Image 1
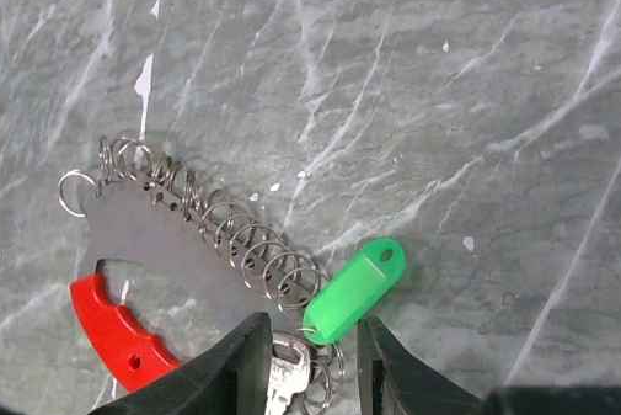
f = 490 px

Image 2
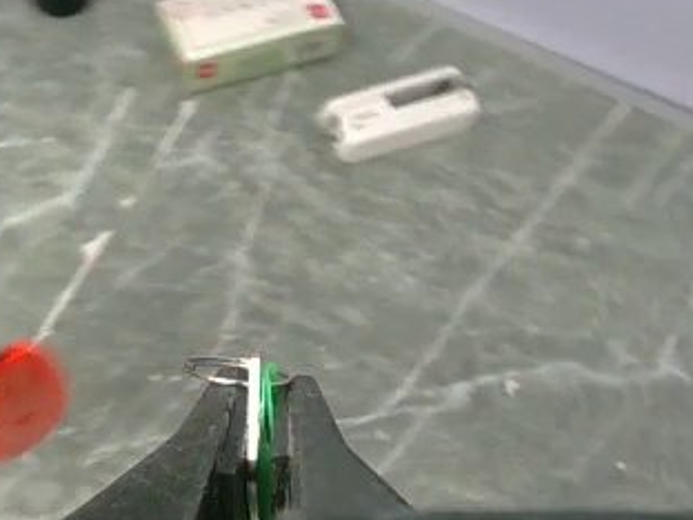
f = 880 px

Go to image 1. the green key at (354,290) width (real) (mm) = 18
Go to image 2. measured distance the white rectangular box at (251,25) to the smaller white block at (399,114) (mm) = 113
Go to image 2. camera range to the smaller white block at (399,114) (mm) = 568
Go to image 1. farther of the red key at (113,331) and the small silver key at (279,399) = red key
